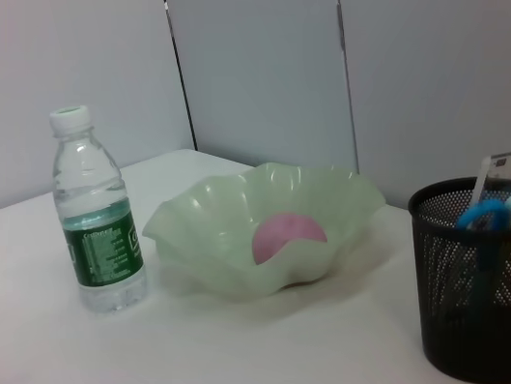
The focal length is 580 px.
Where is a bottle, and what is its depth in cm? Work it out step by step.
Position in the image: (92, 201)
Opposite edges: (68, 108), (118, 309)
Apparent size = √((118 − 68)² + (309 − 108)²) = 207 px
Real size ≈ 17.7 cm
Distance from the camera = focal length × real size / apparent size = 580 × 17.7 / 207 = 49.6 cm
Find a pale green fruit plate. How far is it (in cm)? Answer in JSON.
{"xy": [201, 230], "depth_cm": 58.7}
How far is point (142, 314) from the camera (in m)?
0.498
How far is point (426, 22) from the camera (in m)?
0.521
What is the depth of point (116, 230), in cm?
49.2
